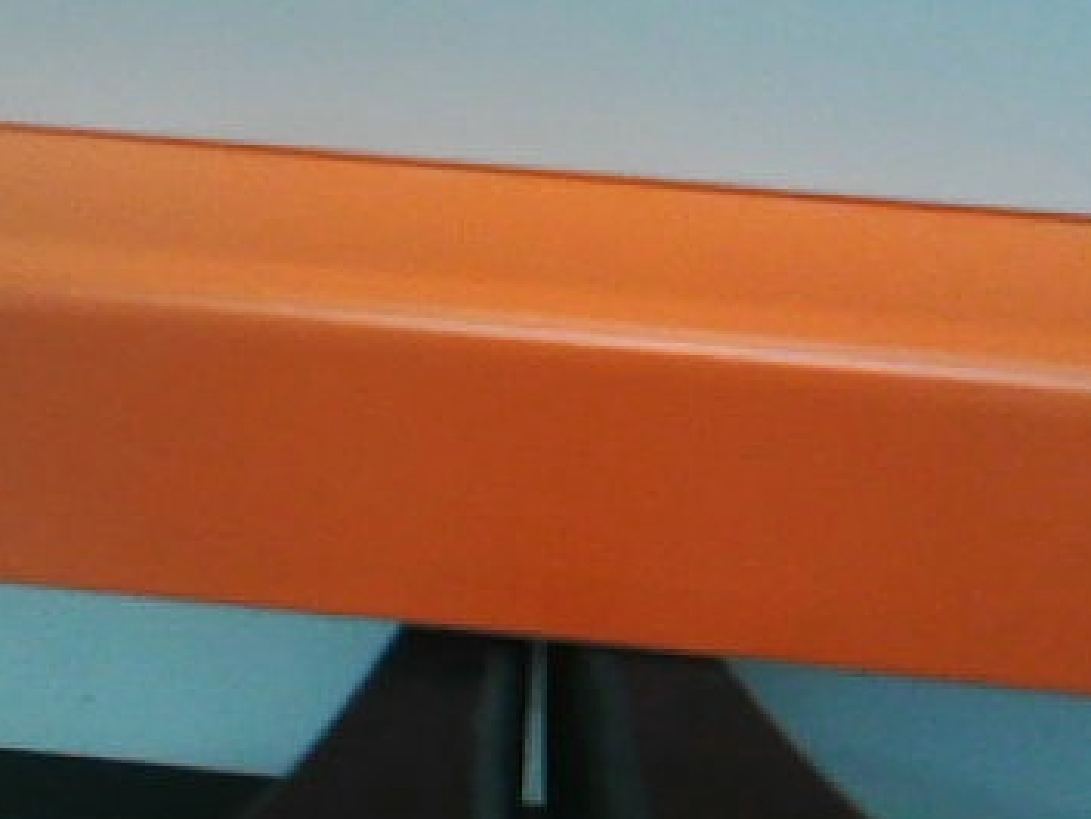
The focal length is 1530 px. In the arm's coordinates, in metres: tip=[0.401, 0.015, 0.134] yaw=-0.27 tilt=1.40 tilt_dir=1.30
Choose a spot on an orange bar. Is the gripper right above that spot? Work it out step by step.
Orange bar: at (968, 446)
Going straight down, the gripper lands at: (542, 628)
Gap right in the picture ≈ 0.023 m
Gap up in the picture ≈ -0.019 m (as if seen from straight overhead; perspective puts the point's pixel above the landing spot)
Picture right, in the arm's axes = (cos(yaw), sin(yaw)) = (cos(-0.27), sin(-0.27)) = (0.964, -0.267)
Picture up, in the arm's axes = (-sin(yaw), cos(yaw)) = (0.267, 0.964)
Move = gap right * picture right + gap up * picture up = 0.023 * (0.964, -0.267) + (-0.019) * (0.267, 0.964) = (0.017, -0.024) m
New position = tip + move = (0.401, 0.015) + (0.017, -0.024) = (0.418, -0.009) m
Length of the move = sqrt(0.017^2 + (-0.024)^2) = 0.029 m
Lined up (within 0.02 m)? 0.029 >= 0.02, so no
